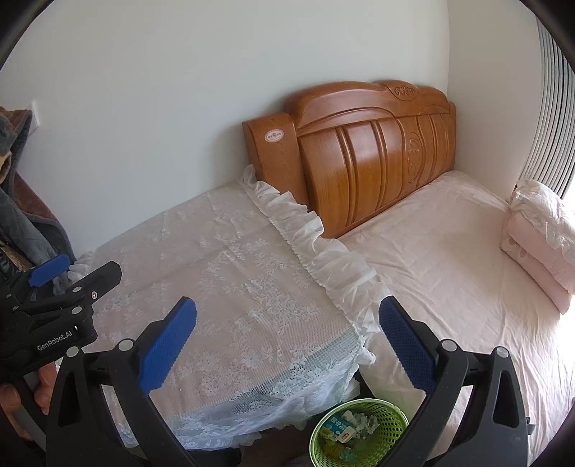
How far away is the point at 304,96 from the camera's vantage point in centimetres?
59.0

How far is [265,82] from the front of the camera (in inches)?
22.50

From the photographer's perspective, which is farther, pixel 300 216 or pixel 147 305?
pixel 300 216

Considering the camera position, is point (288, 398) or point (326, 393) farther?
point (326, 393)

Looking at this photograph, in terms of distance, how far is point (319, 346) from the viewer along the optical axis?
0.31 metres

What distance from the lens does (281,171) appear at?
65.2 cm

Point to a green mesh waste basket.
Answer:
(359, 431)

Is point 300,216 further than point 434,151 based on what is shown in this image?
No

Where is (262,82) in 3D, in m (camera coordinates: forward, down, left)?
(0.569, -0.483, 0.075)

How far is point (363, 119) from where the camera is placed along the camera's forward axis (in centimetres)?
71.2

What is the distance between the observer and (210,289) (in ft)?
1.34

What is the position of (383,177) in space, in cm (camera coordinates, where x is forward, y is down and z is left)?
(84.0, -24.7, -40.1)

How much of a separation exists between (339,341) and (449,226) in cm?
92.2

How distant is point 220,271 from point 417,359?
0.42 m

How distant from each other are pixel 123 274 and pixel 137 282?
0.225 ft

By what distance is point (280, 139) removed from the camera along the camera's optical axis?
60.3cm

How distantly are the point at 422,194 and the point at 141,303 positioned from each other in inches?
51.63

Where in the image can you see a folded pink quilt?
[539, 237]

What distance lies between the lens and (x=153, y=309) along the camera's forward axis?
14.91 inches
